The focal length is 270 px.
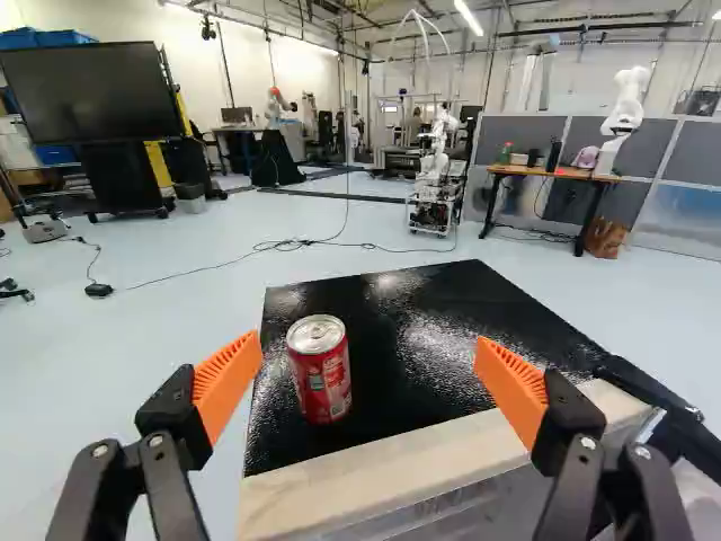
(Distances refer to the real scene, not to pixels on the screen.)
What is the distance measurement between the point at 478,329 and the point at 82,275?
123.37 inches

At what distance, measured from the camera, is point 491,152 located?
3056mm

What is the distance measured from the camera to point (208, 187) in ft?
13.176

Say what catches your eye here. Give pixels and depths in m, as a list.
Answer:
- table (541,173): 2.415 m

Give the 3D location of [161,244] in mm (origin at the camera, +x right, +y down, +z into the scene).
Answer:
(-2174, -398, 2751)

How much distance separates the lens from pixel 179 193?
3557 mm

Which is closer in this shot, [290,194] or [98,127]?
[98,127]

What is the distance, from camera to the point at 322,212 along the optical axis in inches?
148.40

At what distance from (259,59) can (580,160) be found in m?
6.741

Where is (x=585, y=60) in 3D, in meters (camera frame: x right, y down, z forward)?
(4.859, -5.080, 5.947)

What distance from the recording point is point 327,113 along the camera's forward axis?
739.7cm

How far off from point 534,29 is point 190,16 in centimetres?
730.2

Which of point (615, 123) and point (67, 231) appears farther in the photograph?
point (67, 231)

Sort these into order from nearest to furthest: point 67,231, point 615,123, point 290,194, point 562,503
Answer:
point 562,503 → point 615,123 → point 67,231 → point 290,194

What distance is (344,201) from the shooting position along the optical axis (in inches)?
168.01

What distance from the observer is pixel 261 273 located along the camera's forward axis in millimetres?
2215

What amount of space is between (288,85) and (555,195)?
6729 millimetres

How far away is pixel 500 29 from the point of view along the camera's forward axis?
633.2 cm
